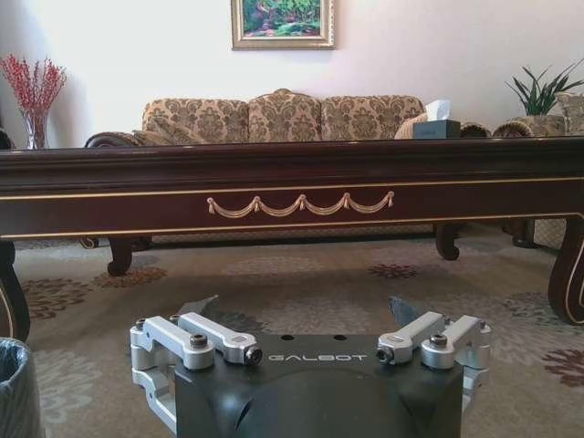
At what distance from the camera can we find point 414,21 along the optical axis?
2757mm

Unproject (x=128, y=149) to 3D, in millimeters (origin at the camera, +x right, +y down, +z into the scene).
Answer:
(-355, -161, 793)

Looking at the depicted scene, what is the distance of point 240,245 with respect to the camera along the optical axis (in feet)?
6.72

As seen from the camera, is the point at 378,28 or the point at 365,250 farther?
the point at 378,28

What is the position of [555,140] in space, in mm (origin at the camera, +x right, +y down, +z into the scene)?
(641, -192, 846)

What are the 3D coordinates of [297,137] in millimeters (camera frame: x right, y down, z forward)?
(67, -590, 2512)

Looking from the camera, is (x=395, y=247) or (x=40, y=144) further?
(x=40, y=144)

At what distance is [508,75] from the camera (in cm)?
284.8

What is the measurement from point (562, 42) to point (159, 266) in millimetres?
3453

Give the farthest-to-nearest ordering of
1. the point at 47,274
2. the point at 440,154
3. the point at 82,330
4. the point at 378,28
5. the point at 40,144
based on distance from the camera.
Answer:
the point at 378,28, the point at 40,144, the point at 47,274, the point at 82,330, the point at 440,154

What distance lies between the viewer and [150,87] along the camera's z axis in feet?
8.93

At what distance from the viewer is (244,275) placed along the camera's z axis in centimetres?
150.3

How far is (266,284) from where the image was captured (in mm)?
1385

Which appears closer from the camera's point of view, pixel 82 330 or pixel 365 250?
pixel 82 330

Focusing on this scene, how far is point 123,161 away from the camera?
2.618 feet

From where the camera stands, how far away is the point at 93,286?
4.617 ft

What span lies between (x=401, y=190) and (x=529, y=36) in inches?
114.70

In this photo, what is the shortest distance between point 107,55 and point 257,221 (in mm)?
2547

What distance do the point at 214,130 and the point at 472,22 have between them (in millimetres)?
2189

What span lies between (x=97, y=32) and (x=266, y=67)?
4.213 ft

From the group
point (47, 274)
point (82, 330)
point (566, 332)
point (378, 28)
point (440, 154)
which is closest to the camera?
point (440, 154)

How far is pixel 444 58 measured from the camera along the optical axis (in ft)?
9.21

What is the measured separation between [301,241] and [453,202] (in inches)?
48.68
